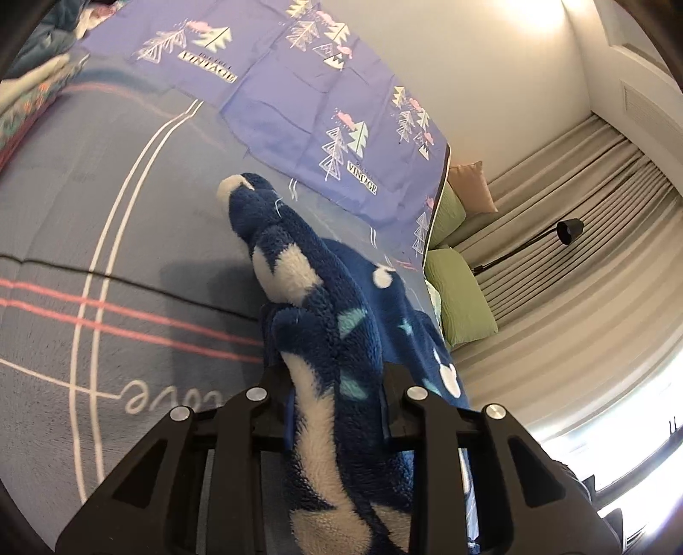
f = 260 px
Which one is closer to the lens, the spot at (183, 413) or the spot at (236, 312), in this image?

the spot at (183, 413)

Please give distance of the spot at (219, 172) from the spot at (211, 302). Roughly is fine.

7 in

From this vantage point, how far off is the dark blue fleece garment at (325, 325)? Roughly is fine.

4 in

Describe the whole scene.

A black gripper is at a patterned blue fleece item lying on a bed with a grey-blue cover and a purple printed fabric. The view is tilted, with green and pinkish cushions, pale curtains and a black lamp on the right. Some folded fabrics sit at the upper left.

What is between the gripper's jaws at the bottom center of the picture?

A dark blue fuzzy fabric item

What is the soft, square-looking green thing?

A cushion or pillow

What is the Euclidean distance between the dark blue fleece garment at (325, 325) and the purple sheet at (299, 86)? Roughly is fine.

31 in

